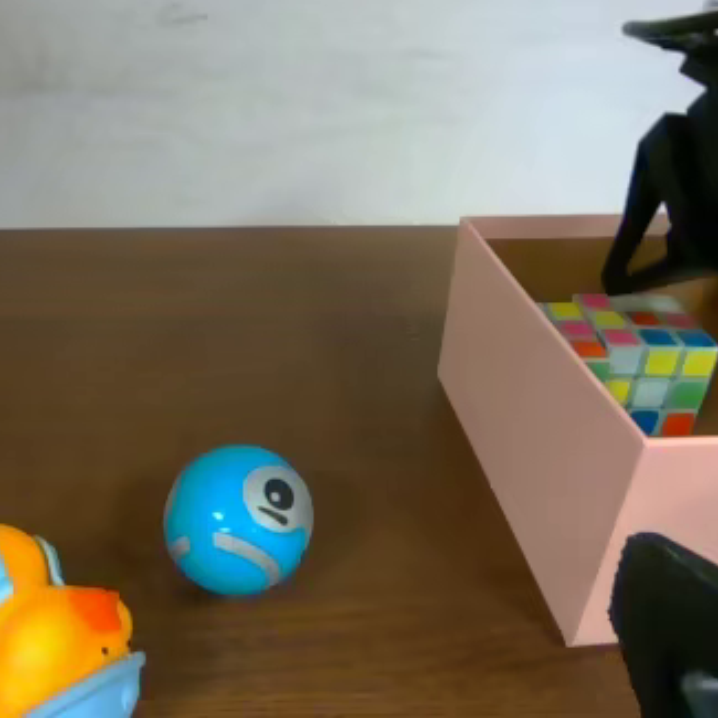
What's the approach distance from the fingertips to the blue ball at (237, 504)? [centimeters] About 13.4cm
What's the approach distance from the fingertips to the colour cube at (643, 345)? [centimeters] About 22.8cm
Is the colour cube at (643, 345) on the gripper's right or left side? Right
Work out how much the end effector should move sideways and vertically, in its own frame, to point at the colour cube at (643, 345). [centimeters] Right 17.2cm / down 8.7cm
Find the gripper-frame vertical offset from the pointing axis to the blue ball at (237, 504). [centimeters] Down 10.2cm
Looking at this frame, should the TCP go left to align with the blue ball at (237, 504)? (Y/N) Y
